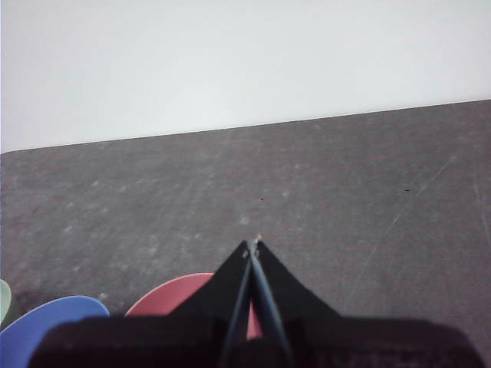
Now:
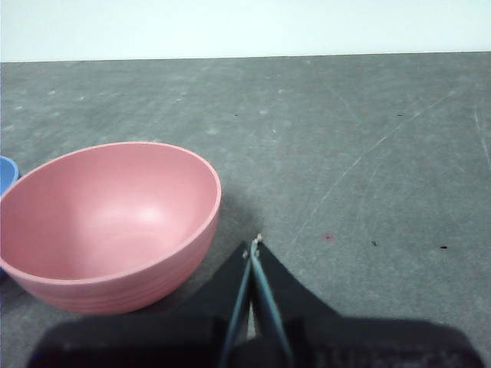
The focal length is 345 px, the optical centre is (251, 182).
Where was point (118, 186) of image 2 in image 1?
hidden
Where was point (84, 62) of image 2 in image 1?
[115, 142]
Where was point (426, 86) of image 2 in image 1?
[429, 151]
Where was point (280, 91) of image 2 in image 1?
[297, 166]
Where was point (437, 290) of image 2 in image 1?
out of view
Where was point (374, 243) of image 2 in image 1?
hidden
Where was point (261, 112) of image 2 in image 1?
[283, 194]
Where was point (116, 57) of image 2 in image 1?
[143, 134]
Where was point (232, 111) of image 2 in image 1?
[258, 195]
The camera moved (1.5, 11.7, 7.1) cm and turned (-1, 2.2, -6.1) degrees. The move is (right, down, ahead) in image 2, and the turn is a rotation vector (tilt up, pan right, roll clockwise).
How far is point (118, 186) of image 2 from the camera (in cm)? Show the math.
Same point in image 1: hidden, so can't triangulate
Depth ~ 30.3 cm
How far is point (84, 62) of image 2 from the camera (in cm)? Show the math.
Same point in image 1: (115, 142)
Lens distortion: small
Without the rotation = (115, 142) rotated by (1, -2.2, 6.1) degrees = (105, 120)
Shift in y = 120 - 62 = 58 px
Pixels from centre = 120 - 182 = -62 px
Depth = (focal length * move down - pixels from centre * move ahead) / shift = (345 * 11.7 - (-62) * 7.1) / 58 = (4036.5 - (-440.2)) / 58 = 4476.7 / 58 = 77.2 cm
